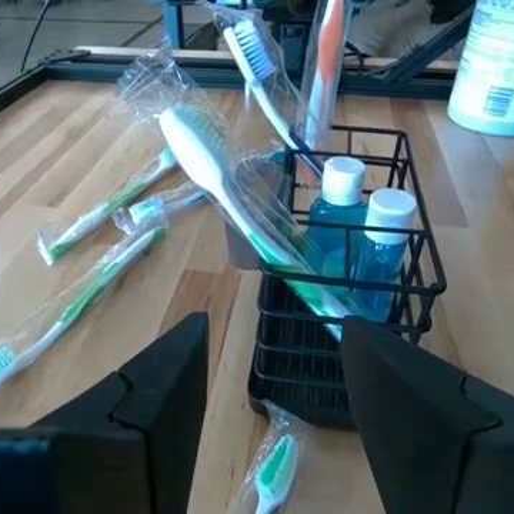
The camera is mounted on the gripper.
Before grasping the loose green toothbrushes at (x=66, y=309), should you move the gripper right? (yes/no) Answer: no
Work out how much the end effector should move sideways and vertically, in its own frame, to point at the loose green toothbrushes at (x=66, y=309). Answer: left: 12.1 centimeters, down: 7.9 centimeters
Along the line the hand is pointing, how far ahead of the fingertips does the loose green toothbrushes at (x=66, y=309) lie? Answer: 18.0 centimeters
